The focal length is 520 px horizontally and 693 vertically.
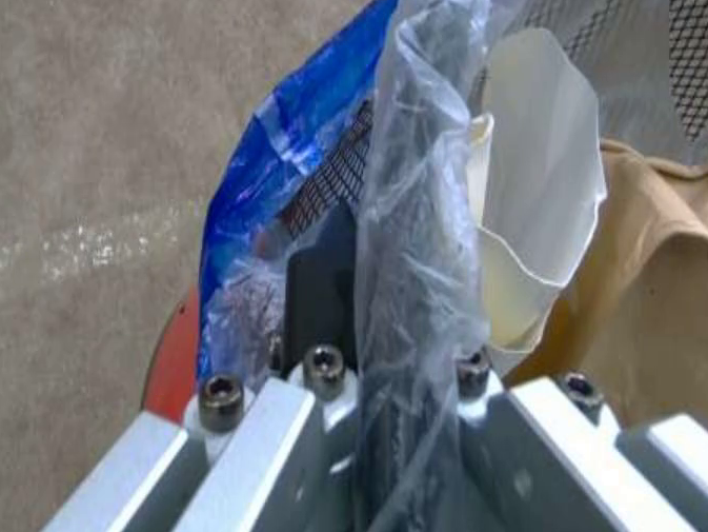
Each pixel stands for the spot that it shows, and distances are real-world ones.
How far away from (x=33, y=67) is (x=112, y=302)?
25.4cm

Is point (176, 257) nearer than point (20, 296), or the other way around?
point (20, 296)

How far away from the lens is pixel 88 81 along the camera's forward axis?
595 millimetres

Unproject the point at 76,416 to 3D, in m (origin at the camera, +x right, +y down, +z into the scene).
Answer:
(-0.250, 0.102, 0.452)

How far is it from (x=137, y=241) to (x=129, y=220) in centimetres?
2.1

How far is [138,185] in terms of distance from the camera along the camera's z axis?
1.854 feet

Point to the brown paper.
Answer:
[705,261]

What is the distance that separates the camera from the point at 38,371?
0.45 metres

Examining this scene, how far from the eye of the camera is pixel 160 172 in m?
0.58

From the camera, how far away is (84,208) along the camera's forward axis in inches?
20.91

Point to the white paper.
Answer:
[537, 179]

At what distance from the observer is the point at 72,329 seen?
0.48 metres

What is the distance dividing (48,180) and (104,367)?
0.17m

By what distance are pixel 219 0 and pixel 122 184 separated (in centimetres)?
28.7

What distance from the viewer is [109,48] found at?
626 mm

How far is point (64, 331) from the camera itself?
47.6 centimetres

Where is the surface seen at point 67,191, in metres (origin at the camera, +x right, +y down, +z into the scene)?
(-0.307, -0.060, 0.532)
